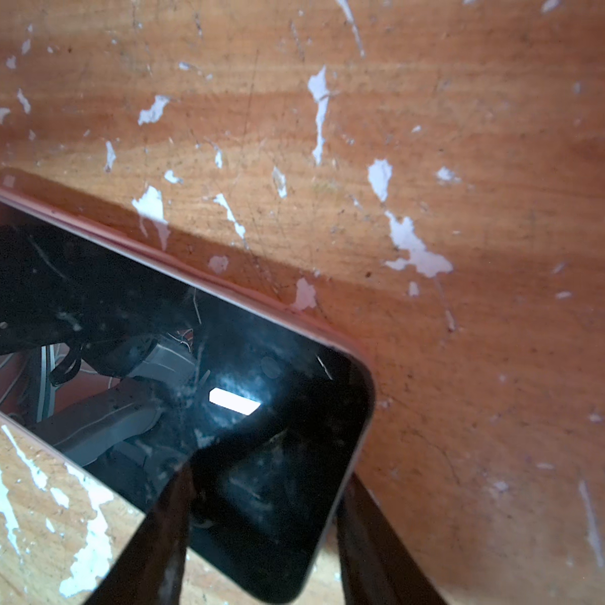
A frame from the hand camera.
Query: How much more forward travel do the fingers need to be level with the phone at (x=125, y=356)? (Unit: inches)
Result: Roughly 1.1 inches ahead of the tips.
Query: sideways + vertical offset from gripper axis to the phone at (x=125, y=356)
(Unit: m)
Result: Move 0.043 metres left and 0.022 metres up.
